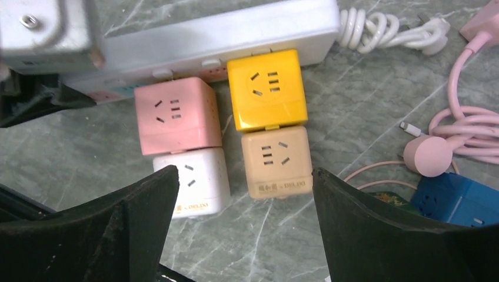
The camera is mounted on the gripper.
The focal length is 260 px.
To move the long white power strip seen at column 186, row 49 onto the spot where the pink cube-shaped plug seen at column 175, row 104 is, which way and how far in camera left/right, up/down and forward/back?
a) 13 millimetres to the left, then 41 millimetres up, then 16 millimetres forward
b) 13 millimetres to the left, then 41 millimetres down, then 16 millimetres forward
b
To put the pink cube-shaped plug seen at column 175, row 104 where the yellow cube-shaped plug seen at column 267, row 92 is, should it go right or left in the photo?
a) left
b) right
b
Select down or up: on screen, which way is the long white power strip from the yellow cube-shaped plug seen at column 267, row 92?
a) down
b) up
b
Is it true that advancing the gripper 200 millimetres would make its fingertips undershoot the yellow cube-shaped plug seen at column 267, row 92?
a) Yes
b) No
b
